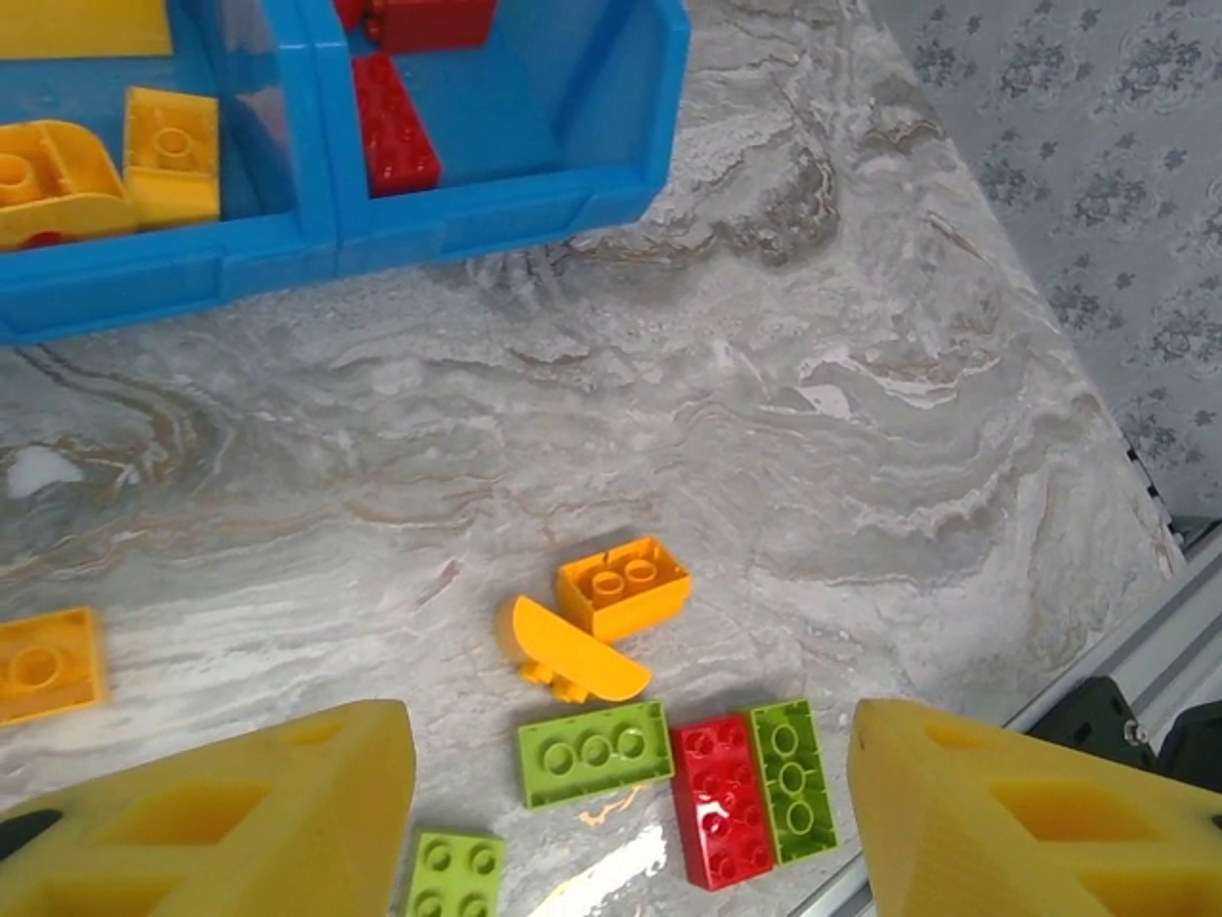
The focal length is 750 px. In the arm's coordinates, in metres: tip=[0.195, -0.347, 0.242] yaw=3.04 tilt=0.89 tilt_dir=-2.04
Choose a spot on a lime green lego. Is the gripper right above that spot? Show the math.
Lime green lego: at (455, 877)
Spot straight below the gripper: (391, 744)
Error right in the image: about 0.025 m
Error up in the image: about -0.045 m
Image right, in the arm's axes = (cos(yaw), sin(yaw)) = (cos(3.04), sin(3.04)) = (-0.995, 0.101)
Image up, in the arm's axes = (-sin(yaw), cos(yaw)) = (-0.101, -0.995)
Move = error right * image right + error up * image up = 0.025 * (-0.995, 0.101) + (-0.045) * (-0.101, -0.995) = (-0.020, 0.047) m
New position = tip + move = (0.195, -0.347) + (-0.020, 0.047) = (0.175, -0.300) m
Length of the move = sqrt((-0.020)^2 + 0.047^2) = 0.051 m
Lined up (within 0.02 m)? 0.051 >= 0.02, so no
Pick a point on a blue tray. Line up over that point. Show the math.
Blue tray: at (548, 123)
Spot straight below the gripper: (391, 744)
Error right in the image: about 0.045 m
Error up in the image: about 0.309 m
Image right, in the arm's axes = (cos(yaw), sin(yaw)) = (cos(3.04), sin(3.04)) = (-0.995, 0.101)
Image up, in the arm's axes = (-sin(yaw), cos(yaw)) = (-0.101, -0.995)
Move = error right * image right + error up * image up = 0.045 * (-0.995, 0.101) + 0.309 * (-0.101, -0.995) = (-0.076, -0.303) m
New position = tip + move = (0.195, -0.347) + (-0.076, -0.303) = (0.119, -0.650) m
Length of the move = sqrt((-0.076)^2 + (-0.303)^2) = 0.312 m
Lined up already (within 0.02 m)? 0.312 >= 0.02, so no
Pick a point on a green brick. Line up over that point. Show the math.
Green brick: at (608, 749)
Spot straight below the gripper: (391, 744)
Error right in the image: about 0.085 m
Error up in the image: about -0.001 m
Image right, in the arm's axes = (cos(yaw), sin(yaw)) = (cos(3.04), sin(3.04)) = (-0.995, 0.101)
Image up, in the arm's axes = (-sin(yaw), cos(yaw)) = (-0.101, -0.995)
Move = error right * image right + error up * image up = 0.085 * (-0.995, 0.101) + (-0.001) * (-0.101, -0.995) = (-0.084, 0.010) m
New position = tip + move = (0.195, -0.347) + (-0.084, 0.010) = (0.111, -0.337) m
Length of the move = sqrt((-0.084)^2 + 0.010^2) = 0.085 m
Lined up already (within 0.02 m)? 0.085 >= 0.02, so no
